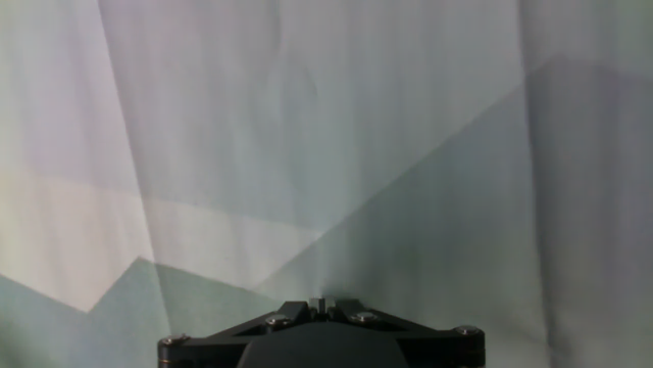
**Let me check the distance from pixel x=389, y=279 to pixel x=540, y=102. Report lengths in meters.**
It's about 0.120 m.

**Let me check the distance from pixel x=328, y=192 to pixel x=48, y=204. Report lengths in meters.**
It's about 0.170 m.

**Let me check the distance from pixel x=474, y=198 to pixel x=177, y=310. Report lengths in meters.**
It's about 0.184 m.

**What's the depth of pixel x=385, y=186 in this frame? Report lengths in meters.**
0.247 m or so.

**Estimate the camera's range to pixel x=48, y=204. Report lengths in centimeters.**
It's about 27.9 cm away.

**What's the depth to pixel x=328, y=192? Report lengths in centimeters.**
I'd estimate 25.3 cm.

